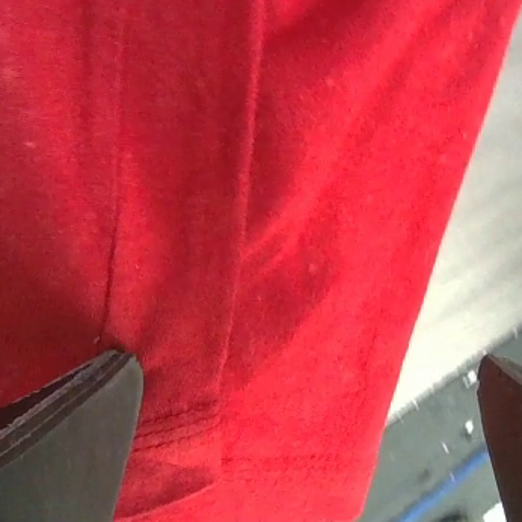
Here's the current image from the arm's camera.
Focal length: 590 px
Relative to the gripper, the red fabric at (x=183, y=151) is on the left.
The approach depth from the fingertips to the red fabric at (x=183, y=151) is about 3.8 cm.
